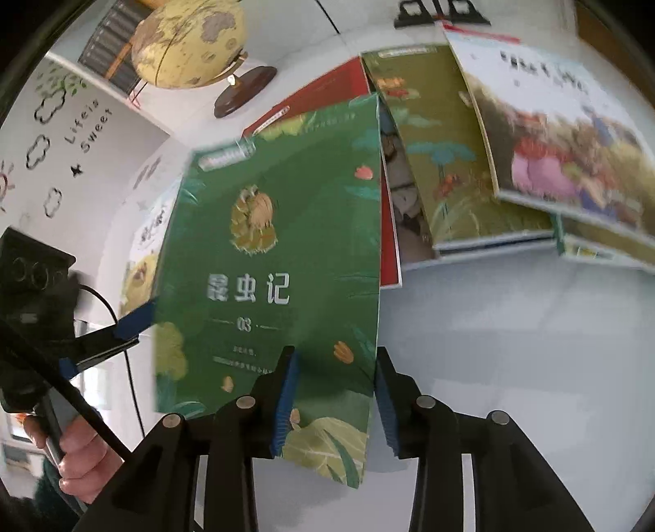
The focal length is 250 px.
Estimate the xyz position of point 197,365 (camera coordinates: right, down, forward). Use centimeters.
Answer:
(-8.6, 4.9, 14.2)

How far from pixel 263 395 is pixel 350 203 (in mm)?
92

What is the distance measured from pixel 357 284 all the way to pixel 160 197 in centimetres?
40.7

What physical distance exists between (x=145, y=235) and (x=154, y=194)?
109mm

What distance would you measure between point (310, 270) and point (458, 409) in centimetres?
9.9

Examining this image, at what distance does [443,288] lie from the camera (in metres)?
0.119

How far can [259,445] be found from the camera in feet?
0.206

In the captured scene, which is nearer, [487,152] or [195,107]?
[487,152]

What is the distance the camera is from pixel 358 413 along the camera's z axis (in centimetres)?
10.8

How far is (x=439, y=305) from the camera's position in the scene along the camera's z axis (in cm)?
11.8

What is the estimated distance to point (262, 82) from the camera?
294 mm

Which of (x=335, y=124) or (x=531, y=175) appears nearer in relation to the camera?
(x=531, y=175)

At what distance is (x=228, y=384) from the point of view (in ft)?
0.443

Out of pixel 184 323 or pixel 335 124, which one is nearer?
pixel 335 124

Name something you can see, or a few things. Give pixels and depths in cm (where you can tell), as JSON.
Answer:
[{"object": "wall", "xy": [88, 131]}, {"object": "green book", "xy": [287, 262], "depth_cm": 12.5}]

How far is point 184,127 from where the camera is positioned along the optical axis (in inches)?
17.59

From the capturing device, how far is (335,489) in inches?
4.43

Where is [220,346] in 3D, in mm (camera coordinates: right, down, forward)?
(-65, 33, 135)
